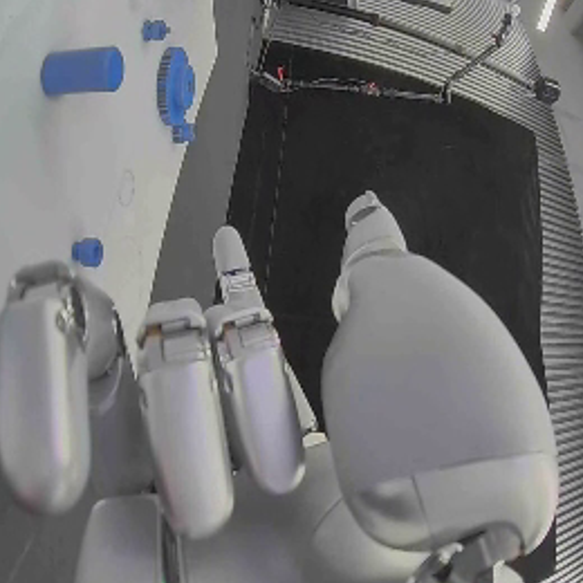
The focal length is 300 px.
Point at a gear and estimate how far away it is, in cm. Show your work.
Position in the image: (178, 90)
Opposite edges: (177, 48), (177, 142)
Size in the image = 142 − 48 = 94 px
True size ≈ 7.5 cm
Depth = focal length × true size / size in the image = 300 × 7.5 / 94 = 23.9 cm
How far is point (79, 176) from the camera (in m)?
0.135
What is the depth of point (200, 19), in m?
0.286
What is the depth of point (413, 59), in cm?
111.9
